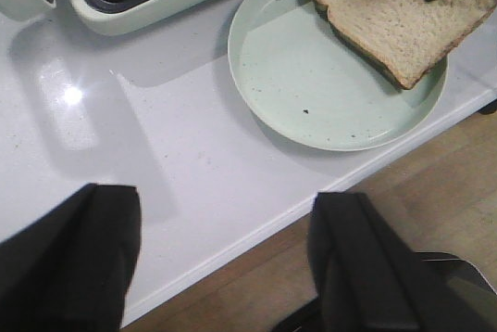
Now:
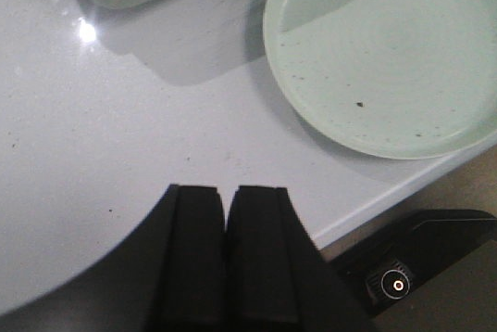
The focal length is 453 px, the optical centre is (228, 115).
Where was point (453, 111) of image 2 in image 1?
[379, 116]
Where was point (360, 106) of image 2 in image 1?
[306, 112]
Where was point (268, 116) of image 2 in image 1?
[233, 122]
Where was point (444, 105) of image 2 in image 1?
[372, 112]
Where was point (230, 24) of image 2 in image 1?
[202, 50]
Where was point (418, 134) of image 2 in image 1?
[353, 135]
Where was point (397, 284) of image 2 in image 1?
hidden
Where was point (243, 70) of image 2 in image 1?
[212, 85]
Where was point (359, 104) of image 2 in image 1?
[305, 111]
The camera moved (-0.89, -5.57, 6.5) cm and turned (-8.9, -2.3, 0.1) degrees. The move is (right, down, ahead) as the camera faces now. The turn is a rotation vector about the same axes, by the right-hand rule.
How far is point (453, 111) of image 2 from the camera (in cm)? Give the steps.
Same point in image 1: (379, 116)
Lens distortion: small
Without the rotation = (379, 116) rotated by (8.9, 2.3, -0.1) degrees = (401, 44)
Parallax in y = 44 - 111 = -67 px
Pixels from centre = 44 - 115 = -71 px
Depth = (focal length * move down - pixels from centre * move ahead) / parallax = (453 * (-5.57) - (-71) * 6.5) / (-67) = (-2523.21 - (-461.5)) / (-67) = -2061.71 / (-67) = 30.8 cm
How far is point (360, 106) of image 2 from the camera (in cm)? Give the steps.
Same point in image 1: (306, 112)
Lens distortion: small
Without the rotation = (306, 112) rotated by (8.9, 2.3, -0.1) degrees = (326, 41)
Parallax in y = 41 - 106 = -65 px
Pixels from centre = 41 - 115 = -74 px
Depth = (focal length * move down - pixels from centre * move ahead) / parallax = (453 * (-5.57) - (-74) * 6.5) / (-65) = (-2523.21 - (-481)) / (-65) = -2042.21 / (-65) = 31.4 cm
